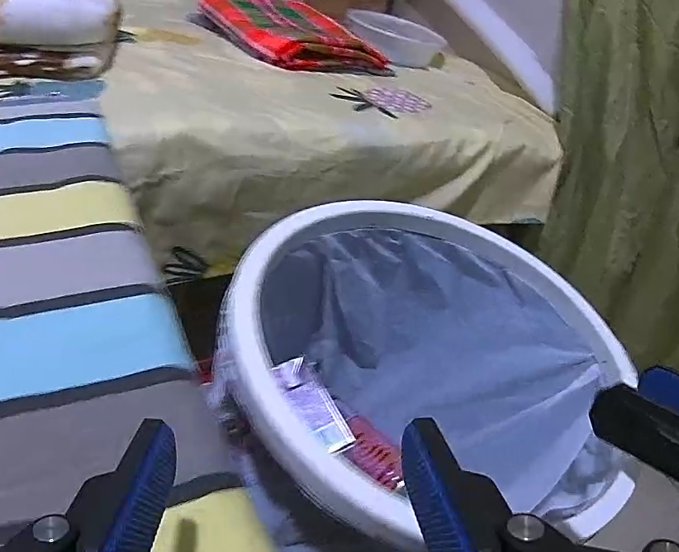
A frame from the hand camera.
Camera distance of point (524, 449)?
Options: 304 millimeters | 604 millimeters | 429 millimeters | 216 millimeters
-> 304 millimeters
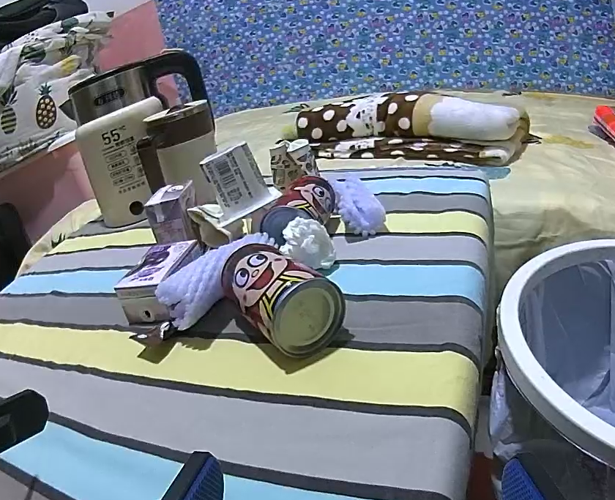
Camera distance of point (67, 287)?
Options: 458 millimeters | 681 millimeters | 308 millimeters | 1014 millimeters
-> 458 millimeters
